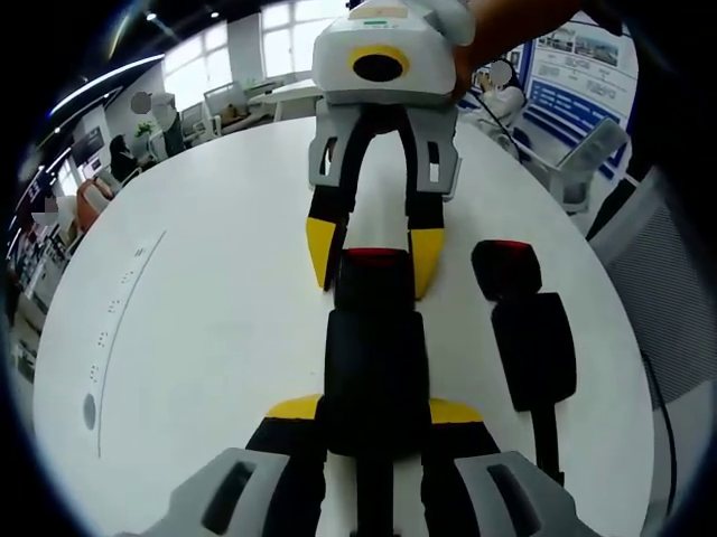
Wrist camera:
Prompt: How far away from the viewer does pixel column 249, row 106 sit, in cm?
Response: 173.9

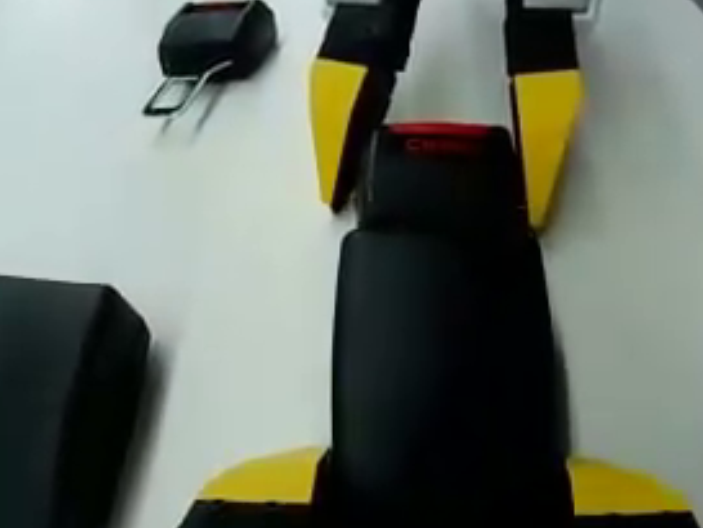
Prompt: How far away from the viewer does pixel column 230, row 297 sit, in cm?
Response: 16.5

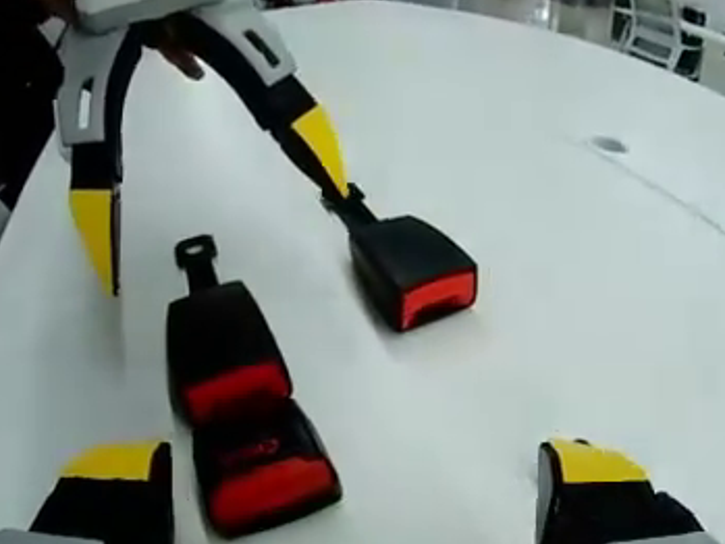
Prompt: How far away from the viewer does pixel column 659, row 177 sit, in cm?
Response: 34.7

